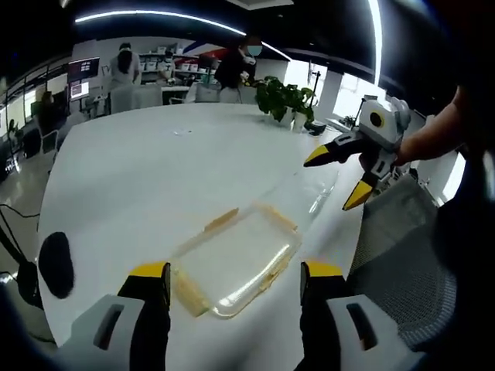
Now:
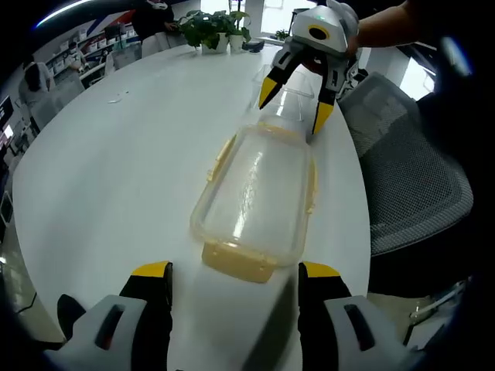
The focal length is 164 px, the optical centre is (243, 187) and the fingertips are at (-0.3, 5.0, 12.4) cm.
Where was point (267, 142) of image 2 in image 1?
[265, 225]
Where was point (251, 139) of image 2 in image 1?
[254, 217]
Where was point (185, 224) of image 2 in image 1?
[168, 252]
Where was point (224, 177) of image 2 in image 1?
[214, 235]
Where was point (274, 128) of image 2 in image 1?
[278, 216]
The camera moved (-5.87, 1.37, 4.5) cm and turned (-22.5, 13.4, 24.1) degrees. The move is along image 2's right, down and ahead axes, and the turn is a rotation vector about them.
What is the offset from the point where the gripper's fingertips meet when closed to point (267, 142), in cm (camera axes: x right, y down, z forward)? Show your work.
In image 1: (265, 225)
Lens distortion: small
Corrected for the turn = (265, 225) rotated by (22.5, -13.4, -24.1) degrees = (227, 157)
Shift in x = 227 - 267 = -40 px
Pixels from centre = 227 - 243 = -16 px
Depth = (focal length × move right - pixels from centre × move ahead) / shift = (164 × (-5.87) - (-16) × 4.5) / (-40) = (-962.68 - (-72)) / (-40) = -890.68 / (-40) = 22.3 cm
Right of the camera ≈ 3.4 cm
Down from the camera ≈ -6.3 cm
Offset = (right, down, depth) - fingertips = (3.4, -6.3, 22.3) - (-0.3, 5.0, 12.4) = (3.7, -11.3, 9.9) cm
Between the fingers? no
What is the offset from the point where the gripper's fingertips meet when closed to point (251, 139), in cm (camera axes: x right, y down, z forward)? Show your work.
In image 1: (254, 217)
Lens distortion: small
Corrected for the turn = (254, 217) rotated by (22.5, -13.4, -24.1) degrees = (214, 154)
Shift in x = 214 - 251 = -37 px
Pixels from centre = 214 - 243 = -29 px
Depth = (focal length × move right - pixels from centre × move ahead) / shift = (164 × (-5.87) - (-29) × 4.5) / (-37) = (-962.68 - (-130.5)) / (-37) = -832.18 / (-37) = 22.5 cm
Right of the camera ≈ 1.2 cm
Down from the camera ≈ -6.8 cm
Offset = (right, down, depth) - fingertips = (1.2, -6.8, 22.5) - (-0.3, 5.0, 12.4) = (1.5, -11.8, 10.1) cm
Between the fingers? no
